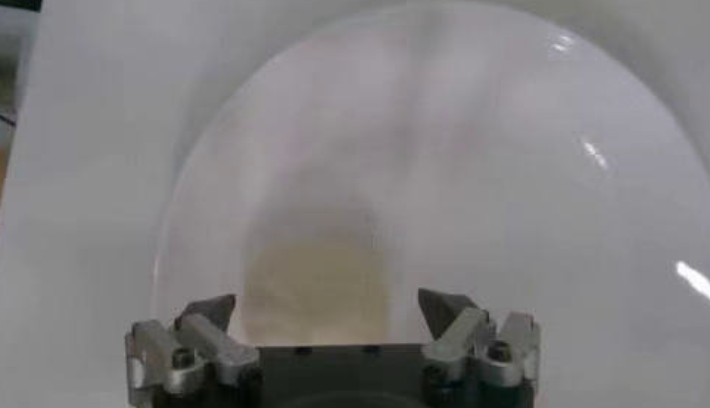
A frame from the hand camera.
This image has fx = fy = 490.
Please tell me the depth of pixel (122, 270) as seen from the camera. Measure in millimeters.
267 millimeters
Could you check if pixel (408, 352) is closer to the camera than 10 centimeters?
No
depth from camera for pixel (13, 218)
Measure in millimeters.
260 millimeters
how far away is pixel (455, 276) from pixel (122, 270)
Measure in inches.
8 inches
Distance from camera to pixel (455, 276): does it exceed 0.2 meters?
Yes
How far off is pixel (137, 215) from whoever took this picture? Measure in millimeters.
270 millimeters
